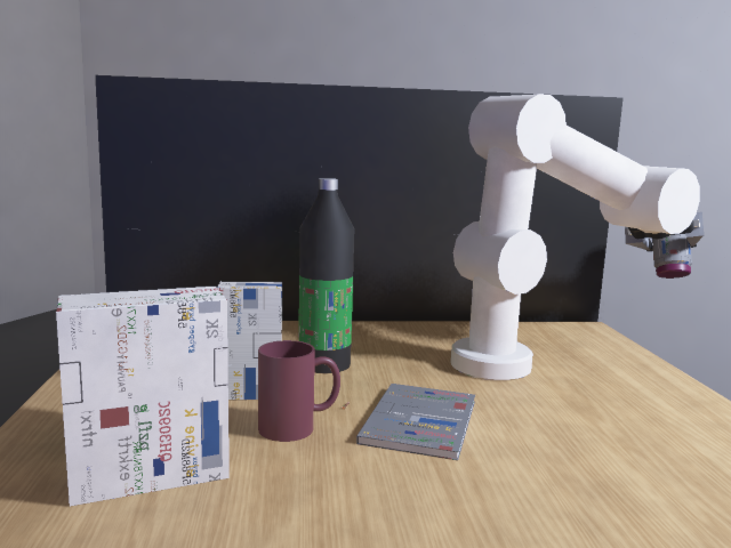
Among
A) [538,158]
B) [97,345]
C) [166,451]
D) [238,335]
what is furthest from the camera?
[538,158]

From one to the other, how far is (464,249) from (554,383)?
260mm

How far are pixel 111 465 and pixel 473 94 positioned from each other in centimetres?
98.9

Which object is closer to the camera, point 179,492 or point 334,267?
point 179,492

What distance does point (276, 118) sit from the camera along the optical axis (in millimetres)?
1287

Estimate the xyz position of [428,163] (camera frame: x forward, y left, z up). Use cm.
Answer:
(133.9, -13.2, 22.9)

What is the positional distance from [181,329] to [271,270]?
0.689m

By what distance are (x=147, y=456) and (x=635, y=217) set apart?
80.3 centimetres

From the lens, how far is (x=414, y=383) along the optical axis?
1022 millimetres

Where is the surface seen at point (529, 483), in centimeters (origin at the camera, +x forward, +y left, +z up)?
(73.3, -18.6, -23.8)

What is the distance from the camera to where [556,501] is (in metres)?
0.697

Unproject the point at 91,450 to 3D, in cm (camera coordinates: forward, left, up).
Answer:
(65.4, 27.8, -17.9)

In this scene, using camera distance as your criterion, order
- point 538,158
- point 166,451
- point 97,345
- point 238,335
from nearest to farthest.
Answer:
point 97,345 → point 166,451 → point 238,335 → point 538,158

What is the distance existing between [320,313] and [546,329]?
1.801 feet

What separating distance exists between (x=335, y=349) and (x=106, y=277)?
564mm

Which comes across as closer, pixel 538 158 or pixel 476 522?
pixel 476 522

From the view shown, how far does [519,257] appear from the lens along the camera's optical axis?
39.81 inches

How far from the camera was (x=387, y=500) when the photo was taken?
688 mm

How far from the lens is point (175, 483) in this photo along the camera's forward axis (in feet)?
2.287

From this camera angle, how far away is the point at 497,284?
102.1 cm

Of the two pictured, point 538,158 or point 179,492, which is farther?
point 538,158

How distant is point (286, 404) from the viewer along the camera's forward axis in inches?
31.56

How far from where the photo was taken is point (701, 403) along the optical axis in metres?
0.979
